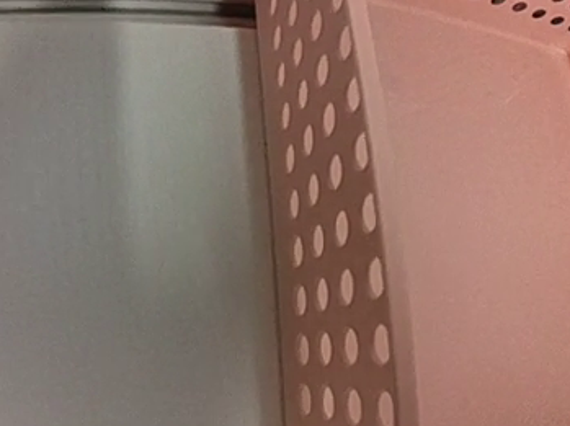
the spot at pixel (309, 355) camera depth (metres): 0.153
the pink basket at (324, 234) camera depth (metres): 0.147
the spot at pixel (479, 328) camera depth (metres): 0.220
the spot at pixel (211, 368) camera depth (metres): 0.176
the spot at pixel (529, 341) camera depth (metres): 0.230
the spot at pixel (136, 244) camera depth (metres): 0.177
